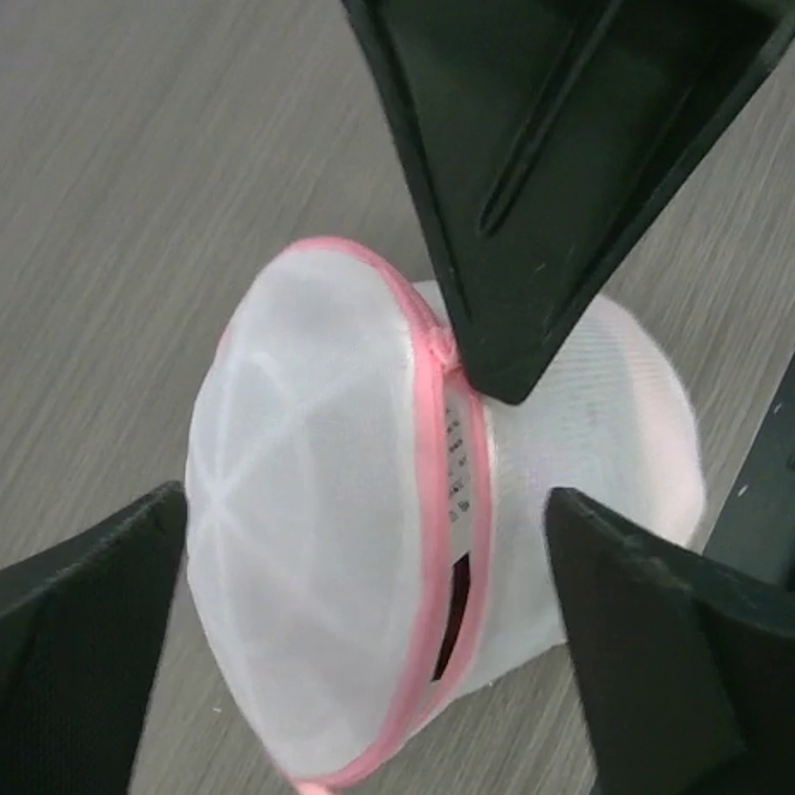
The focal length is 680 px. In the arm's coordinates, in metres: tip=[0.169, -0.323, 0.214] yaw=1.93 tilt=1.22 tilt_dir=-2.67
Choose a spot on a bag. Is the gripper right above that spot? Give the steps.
Bag: pixel (370, 570)
Going straight down, the gripper lands at: (372, 498)
Offset right in the image ≈ 0.000 m
Offset up in the image ≈ -0.016 m
Image right, in the arm's axes = (cos(yaw), sin(yaw)) = (cos(1.93), sin(1.93)) = (-0.352, 0.936)
Image up, in the arm's axes = (-sin(yaw), cos(yaw)) = (-0.936, -0.352)
Move = offset right × image right + offset up × image up = 0.000 × (-0.352, 0.936) + (-0.016) × (-0.936, -0.352) = (0.015, 0.006) m
Goal = tip + move = (0.169, -0.323) + (0.015, 0.006) = (0.184, -0.317) m
Length of the move = √(0.015² + 0.006²) = 0.016 m
Lined up (within 0.02 m)? 0.016 < 0.02, so yes
